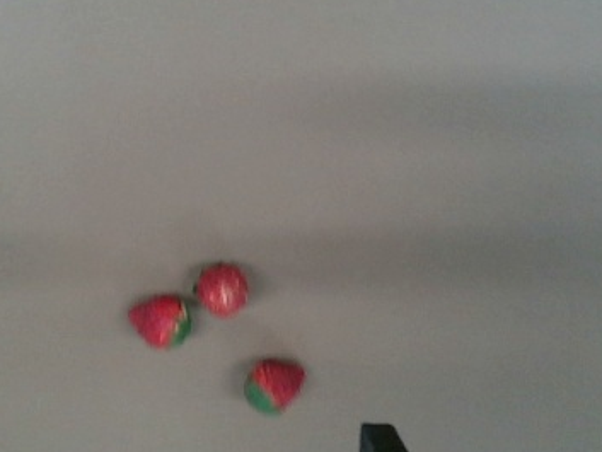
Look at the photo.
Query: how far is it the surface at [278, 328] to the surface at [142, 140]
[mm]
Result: about 148 millimeters
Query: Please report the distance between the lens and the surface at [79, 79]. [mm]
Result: about 358 millimeters
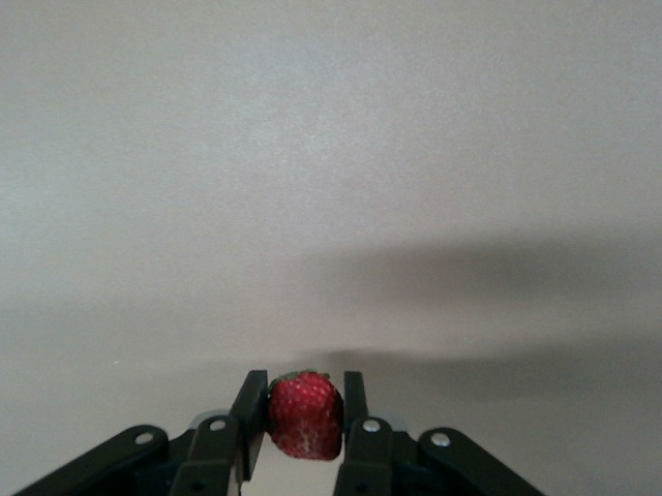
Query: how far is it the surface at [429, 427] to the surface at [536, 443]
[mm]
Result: about 51 millimeters
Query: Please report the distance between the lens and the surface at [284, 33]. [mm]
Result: about 187 millimeters
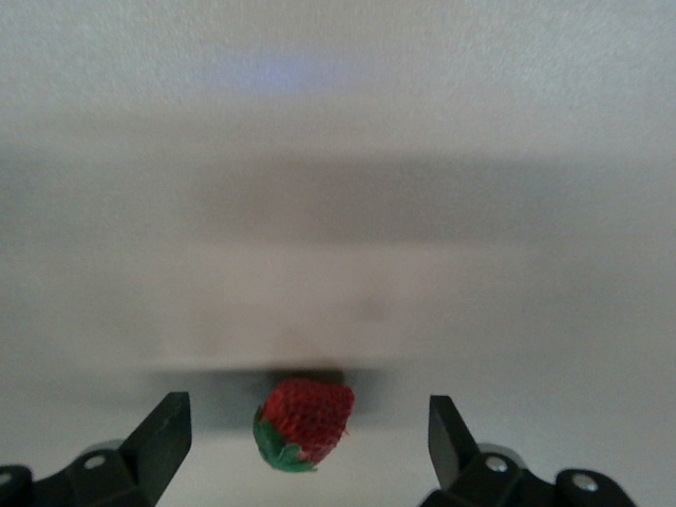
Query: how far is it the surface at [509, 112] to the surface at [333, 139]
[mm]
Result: about 61 millimeters
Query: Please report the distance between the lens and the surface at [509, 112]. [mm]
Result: about 139 millimeters
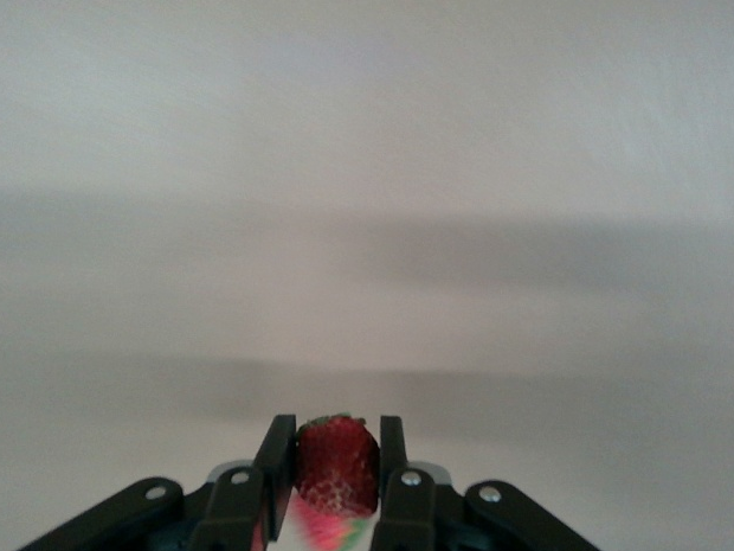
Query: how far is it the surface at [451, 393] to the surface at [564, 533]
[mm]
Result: about 137 millimeters
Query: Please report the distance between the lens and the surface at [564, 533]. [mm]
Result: about 95 millimeters
